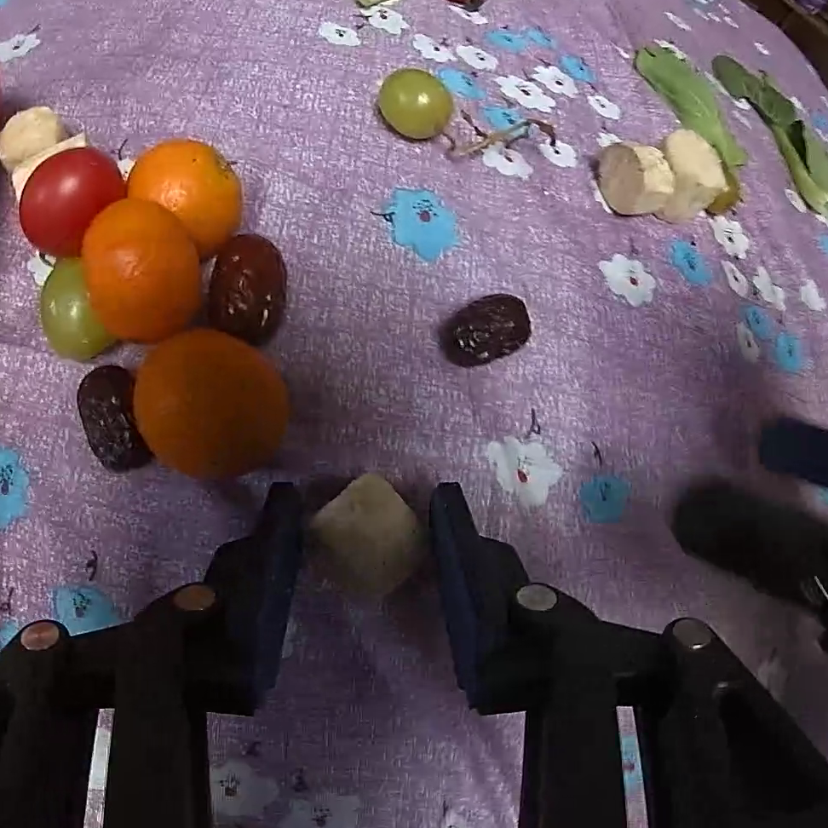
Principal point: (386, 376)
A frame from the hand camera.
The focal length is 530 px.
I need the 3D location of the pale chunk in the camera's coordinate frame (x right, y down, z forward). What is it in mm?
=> (0, 39, 107)
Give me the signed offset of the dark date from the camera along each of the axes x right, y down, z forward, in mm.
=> (-61, 12, 116)
